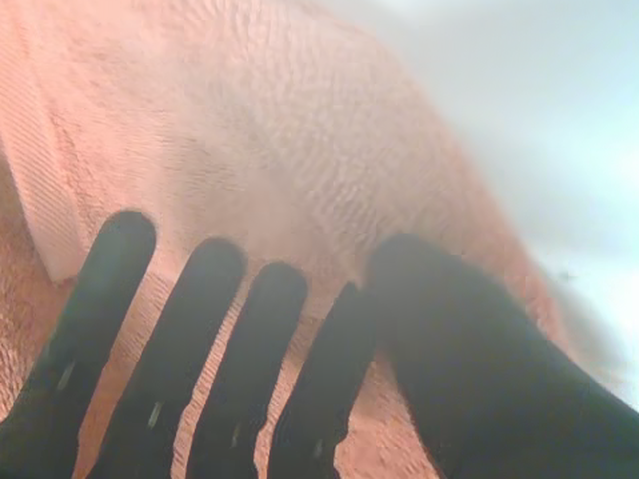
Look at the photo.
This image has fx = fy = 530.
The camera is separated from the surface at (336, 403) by 13.6 centimeters.
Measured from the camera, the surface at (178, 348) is 13.4 centimeters away.
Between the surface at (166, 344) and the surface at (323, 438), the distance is 4.6 centimeters.
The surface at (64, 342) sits 12.4 centimeters from the camera.
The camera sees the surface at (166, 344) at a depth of 13.5 centimeters.
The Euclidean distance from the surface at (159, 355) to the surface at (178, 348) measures 0.5 centimeters.
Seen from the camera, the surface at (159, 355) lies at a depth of 13.5 centimeters.
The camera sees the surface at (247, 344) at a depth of 14.1 centimeters.
